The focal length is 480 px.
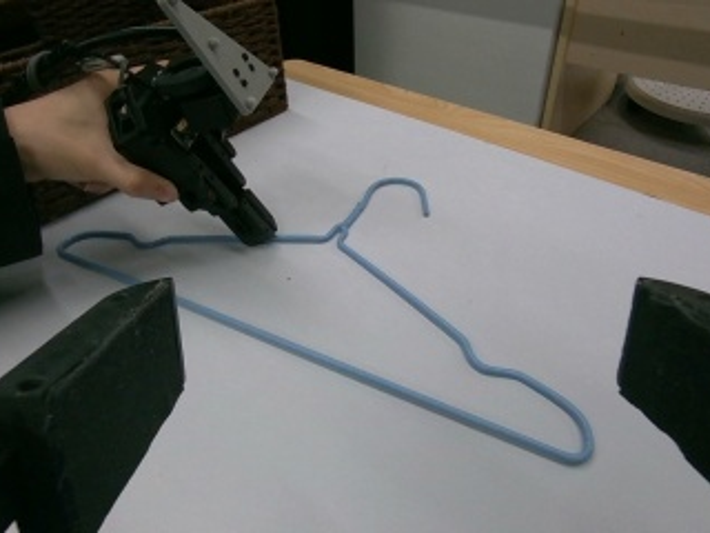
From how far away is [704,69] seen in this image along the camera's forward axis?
1.145 metres

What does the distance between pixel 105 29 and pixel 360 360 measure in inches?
22.57

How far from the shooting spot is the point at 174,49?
16.80 inches

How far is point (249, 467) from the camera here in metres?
0.239

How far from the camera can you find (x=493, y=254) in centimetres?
34.6

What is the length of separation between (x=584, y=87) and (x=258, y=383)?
163.4cm

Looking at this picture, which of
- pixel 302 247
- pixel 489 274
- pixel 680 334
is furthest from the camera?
pixel 302 247

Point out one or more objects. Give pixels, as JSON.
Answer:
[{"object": "hanger", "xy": [398, 292]}]

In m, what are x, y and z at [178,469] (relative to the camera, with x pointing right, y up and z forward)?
(-0.088, -0.101, 0.240)

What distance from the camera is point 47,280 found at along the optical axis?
356 mm

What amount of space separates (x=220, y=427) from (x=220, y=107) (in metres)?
0.181

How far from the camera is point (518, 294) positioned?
1.037 ft

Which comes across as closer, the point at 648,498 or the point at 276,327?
the point at 648,498

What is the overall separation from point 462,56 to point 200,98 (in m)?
1.415

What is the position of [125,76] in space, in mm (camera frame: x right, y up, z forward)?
(-136, 113, 285)

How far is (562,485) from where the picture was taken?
0.732 feet

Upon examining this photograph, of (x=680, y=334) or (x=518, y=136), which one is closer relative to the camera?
(x=680, y=334)

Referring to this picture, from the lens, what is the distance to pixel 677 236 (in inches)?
13.71
